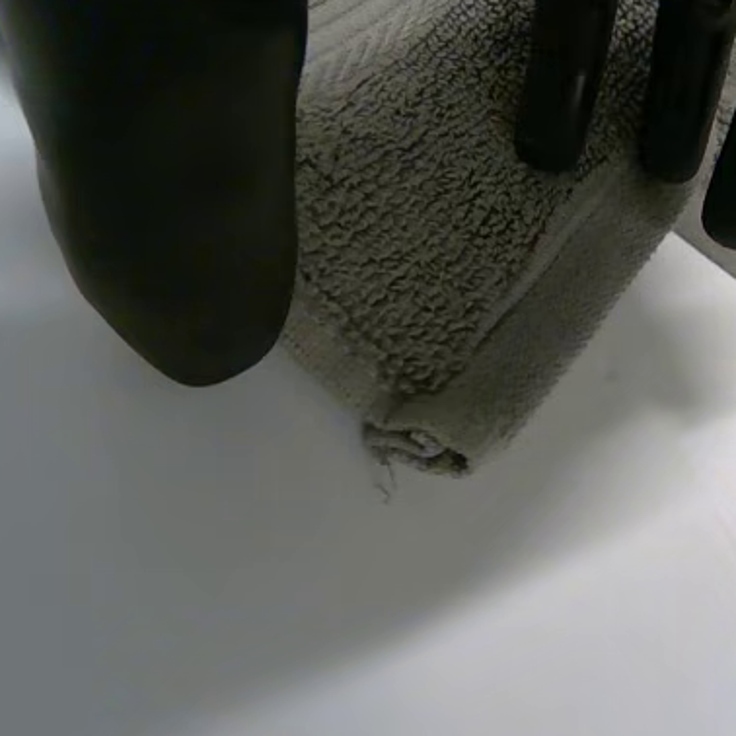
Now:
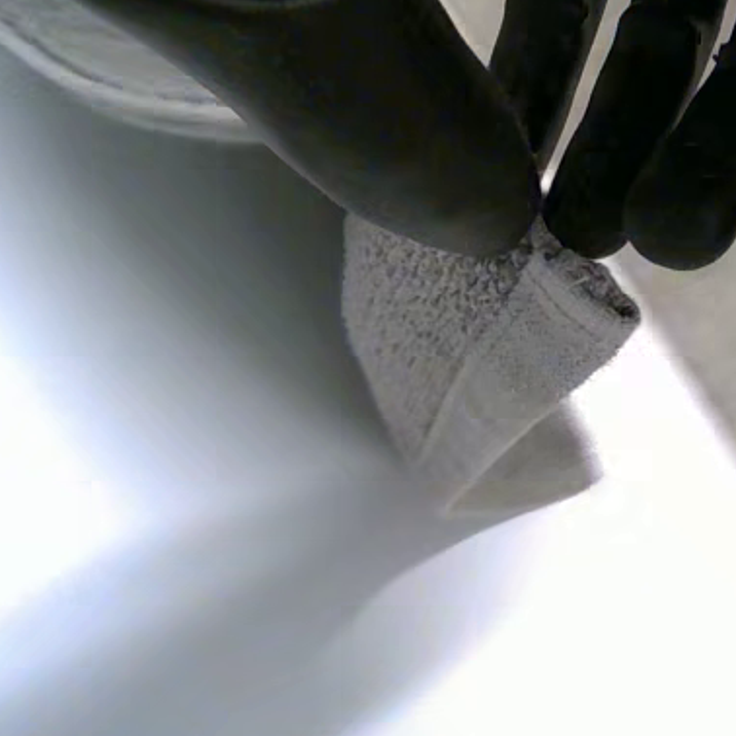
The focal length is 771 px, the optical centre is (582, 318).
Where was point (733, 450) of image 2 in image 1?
out of view
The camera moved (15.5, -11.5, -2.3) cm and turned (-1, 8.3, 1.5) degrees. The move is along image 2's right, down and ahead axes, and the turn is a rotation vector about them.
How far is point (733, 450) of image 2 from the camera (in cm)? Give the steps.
Match in image 1: out of view, so can't triangulate
Depth ≈ 64.4 cm
